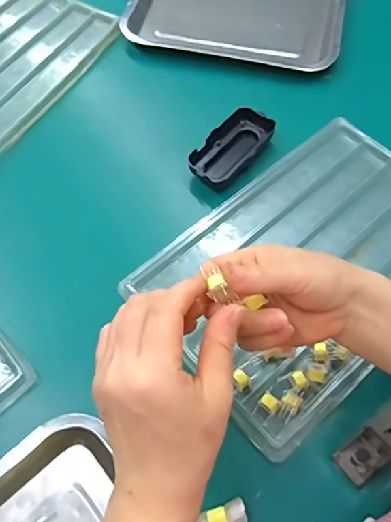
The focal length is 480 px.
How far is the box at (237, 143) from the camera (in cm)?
53.8
